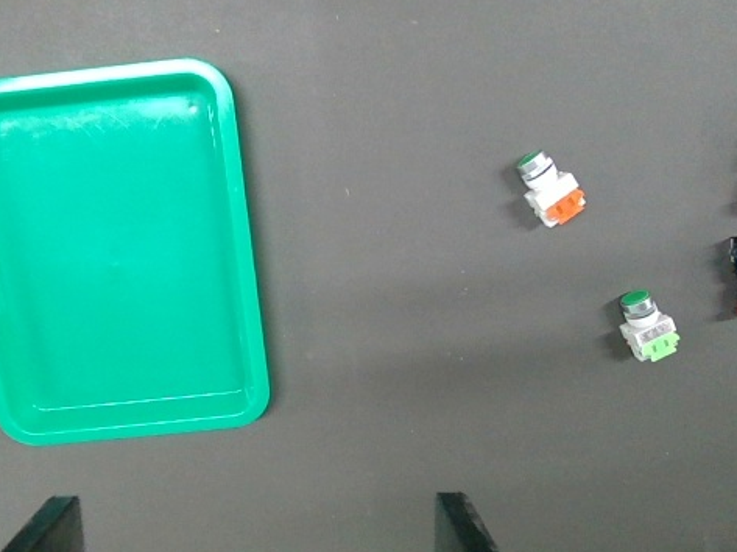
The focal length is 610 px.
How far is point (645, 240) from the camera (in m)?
0.563
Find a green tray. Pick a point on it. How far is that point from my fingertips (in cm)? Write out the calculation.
Where the fingertips would meet: at (261, 534), depth ~ 16.4 cm
Green tray: at (92, 194), depth ~ 54.8 cm
Ahead = object depth - fingertip depth = 54.8 - 16.4 = 38.4 cm
Right of the fingertips ~ -17.8 cm
Down from the fingertips ~ -16.4 cm
Distance = sqrt(ahead**2 + right**2 + down**2) = sqrt(38.4**2 + (-17.8)**2 + (-16.4)**2) = 45.4 cm
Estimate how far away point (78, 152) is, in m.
0.538
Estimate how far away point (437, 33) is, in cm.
51.5
